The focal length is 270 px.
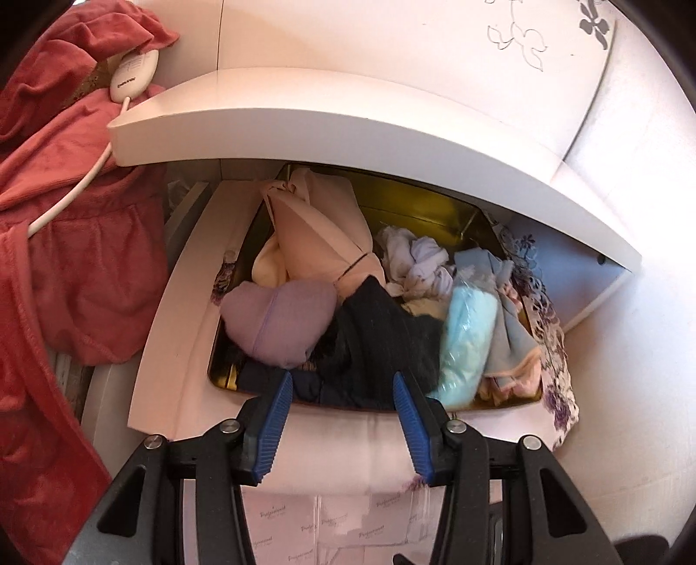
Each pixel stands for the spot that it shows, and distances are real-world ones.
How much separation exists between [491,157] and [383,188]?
221 mm

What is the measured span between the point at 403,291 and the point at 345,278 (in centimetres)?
6.8

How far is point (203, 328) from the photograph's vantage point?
0.221 meters

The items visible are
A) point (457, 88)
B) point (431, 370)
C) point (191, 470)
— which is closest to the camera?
point (191, 470)

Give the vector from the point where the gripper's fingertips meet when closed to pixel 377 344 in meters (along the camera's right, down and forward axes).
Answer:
(0.021, -0.008, 0.034)

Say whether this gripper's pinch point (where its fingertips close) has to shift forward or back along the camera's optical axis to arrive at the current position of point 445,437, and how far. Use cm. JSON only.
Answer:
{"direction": "back", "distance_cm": 5.9}

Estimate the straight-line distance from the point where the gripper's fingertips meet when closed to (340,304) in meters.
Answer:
0.065

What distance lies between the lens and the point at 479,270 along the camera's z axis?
209 millimetres

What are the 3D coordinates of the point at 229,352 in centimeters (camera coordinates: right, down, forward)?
(-8.3, 3.8, 18.0)

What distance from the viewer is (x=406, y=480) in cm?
18.8

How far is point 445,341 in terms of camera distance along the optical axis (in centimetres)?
18.7

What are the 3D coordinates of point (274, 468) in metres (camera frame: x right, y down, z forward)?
(-0.053, 0.129, 0.173)

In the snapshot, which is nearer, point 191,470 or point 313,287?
point 191,470

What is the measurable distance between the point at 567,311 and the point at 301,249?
37.3cm

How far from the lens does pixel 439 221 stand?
1.171ft

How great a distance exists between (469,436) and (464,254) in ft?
0.657

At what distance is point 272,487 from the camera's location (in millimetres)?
168

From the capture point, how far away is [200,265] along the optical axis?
26.4 cm

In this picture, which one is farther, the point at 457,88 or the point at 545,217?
the point at 457,88

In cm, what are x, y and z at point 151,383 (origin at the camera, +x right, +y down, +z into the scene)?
(-17.2, 7.4, 18.6)

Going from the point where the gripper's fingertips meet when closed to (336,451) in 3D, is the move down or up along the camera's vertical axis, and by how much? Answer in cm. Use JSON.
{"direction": "down", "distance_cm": 8.4}

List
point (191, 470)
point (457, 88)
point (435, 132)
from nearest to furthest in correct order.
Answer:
point (191, 470) < point (435, 132) < point (457, 88)

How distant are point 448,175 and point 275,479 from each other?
242mm

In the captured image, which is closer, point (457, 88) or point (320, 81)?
point (320, 81)

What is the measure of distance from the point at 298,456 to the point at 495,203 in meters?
0.230

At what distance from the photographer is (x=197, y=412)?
0.586ft

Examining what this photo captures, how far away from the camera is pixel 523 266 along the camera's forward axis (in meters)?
0.361
